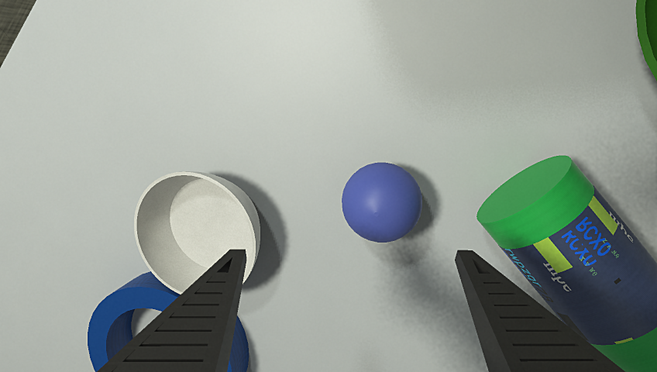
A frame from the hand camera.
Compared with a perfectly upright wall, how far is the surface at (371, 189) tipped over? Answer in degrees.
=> 55
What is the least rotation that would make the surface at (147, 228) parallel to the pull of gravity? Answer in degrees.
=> 15
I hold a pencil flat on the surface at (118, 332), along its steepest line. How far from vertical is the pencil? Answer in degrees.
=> 0
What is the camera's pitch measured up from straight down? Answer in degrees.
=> 20
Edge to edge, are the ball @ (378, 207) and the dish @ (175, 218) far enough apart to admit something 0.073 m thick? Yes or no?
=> No.
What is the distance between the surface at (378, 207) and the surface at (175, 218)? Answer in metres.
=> 0.136
